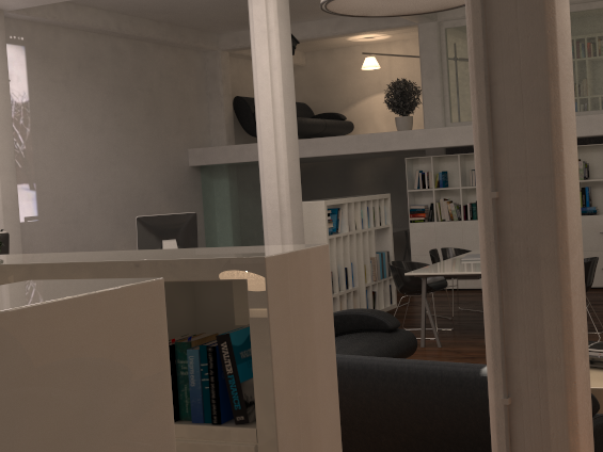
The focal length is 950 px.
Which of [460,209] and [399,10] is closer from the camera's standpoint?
[399,10]

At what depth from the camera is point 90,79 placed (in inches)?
652

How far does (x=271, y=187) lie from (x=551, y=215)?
7.98 meters

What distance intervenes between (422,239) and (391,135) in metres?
2.00

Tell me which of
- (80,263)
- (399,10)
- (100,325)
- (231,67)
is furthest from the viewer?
(231,67)

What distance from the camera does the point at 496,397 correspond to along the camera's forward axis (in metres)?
4.34

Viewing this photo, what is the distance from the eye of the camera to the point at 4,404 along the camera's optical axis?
2333mm

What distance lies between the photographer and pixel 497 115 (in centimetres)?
425

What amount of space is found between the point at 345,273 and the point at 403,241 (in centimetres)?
918

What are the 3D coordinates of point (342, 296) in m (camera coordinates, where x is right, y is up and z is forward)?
(0.57, -0.99, 13.18)

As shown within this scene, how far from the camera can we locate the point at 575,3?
16343mm

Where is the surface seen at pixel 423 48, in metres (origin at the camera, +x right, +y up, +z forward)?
(2.29, 3.34, 17.64)

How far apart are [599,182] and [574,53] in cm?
236

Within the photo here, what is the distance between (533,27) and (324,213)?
859cm

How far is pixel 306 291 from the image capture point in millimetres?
3766

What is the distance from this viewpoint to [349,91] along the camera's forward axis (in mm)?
22678

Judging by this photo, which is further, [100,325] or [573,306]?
[573,306]

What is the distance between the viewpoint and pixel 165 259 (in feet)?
12.1

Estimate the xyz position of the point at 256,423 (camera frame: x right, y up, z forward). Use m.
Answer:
(-0.16, -0.74, 3.55)

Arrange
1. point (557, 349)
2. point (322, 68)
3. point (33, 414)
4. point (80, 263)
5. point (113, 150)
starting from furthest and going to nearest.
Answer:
point (322, 68) → point (113, 150) → point (557, 349) → point (80, 263) → point (33, 414)

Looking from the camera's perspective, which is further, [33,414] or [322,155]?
[322,155]

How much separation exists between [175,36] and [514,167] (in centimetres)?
1483

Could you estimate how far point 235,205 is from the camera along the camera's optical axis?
19.2 m
